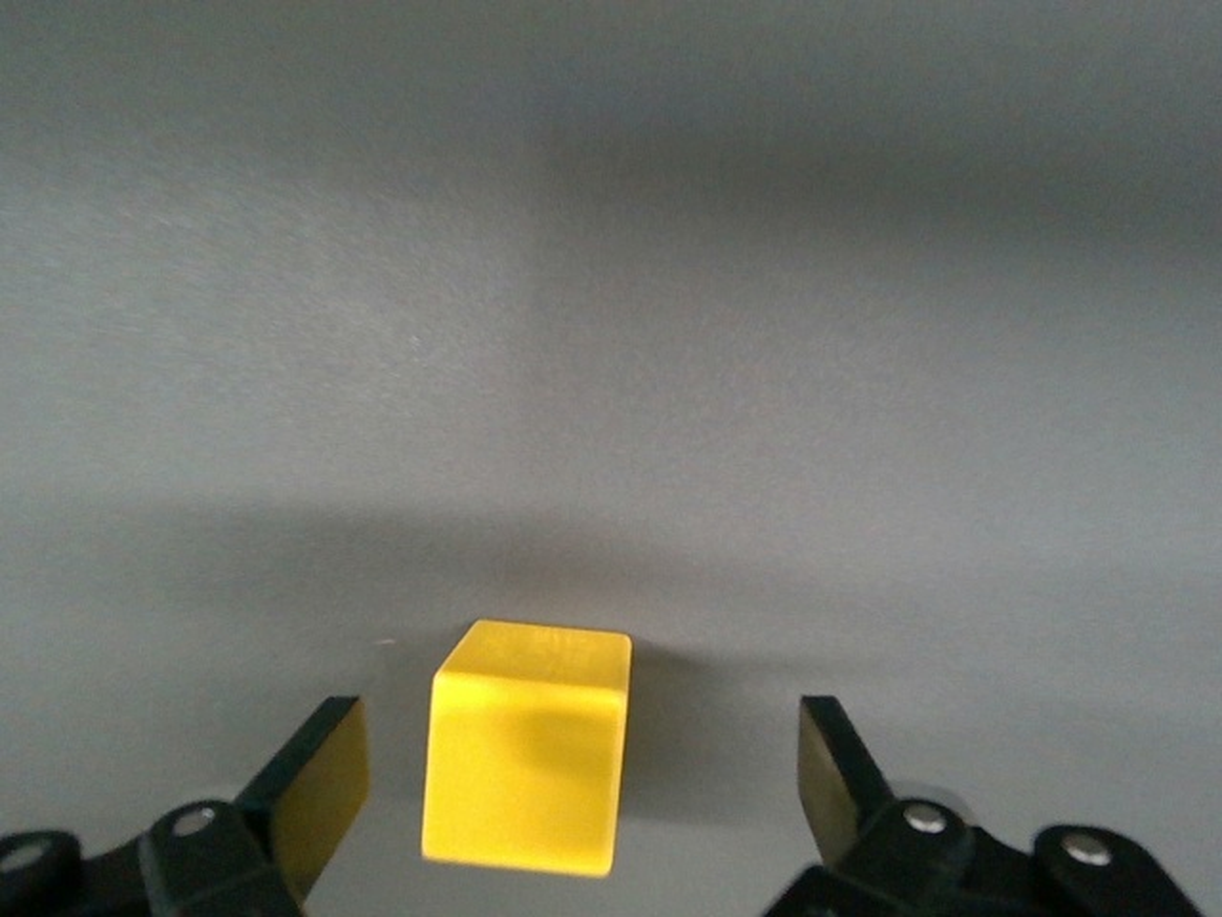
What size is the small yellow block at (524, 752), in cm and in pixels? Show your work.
Physical size ≈ 6.3 cm
Edge pixels: (514, 867), (536, 625)
Apparent size = √((536 - 514)² + (867 - 625)²) = 243 px
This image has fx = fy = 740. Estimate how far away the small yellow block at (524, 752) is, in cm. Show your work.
Distance = focal length × physical size / apparent size = 740 × 6.3 / 243 = 19.2 cm
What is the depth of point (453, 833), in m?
0.178
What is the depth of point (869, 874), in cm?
9.2
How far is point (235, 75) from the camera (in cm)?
22.0
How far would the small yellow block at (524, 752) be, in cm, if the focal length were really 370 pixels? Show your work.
Distance = focal length × physical size / apparent size = 370 × 6.3 / 243 = 9.6 cm
